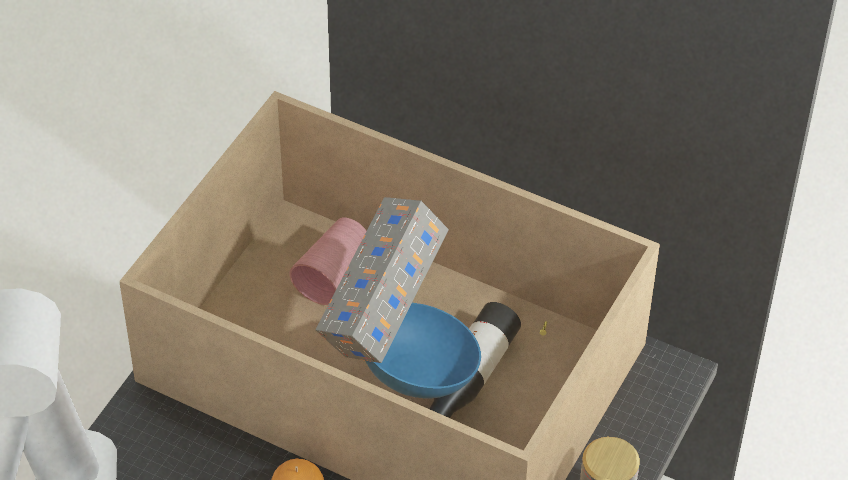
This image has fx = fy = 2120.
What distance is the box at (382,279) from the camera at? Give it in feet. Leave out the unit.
9.1
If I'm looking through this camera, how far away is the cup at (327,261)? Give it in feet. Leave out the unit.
9.8
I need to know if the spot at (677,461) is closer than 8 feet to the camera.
no
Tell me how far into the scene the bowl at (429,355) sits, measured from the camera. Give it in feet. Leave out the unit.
9.6
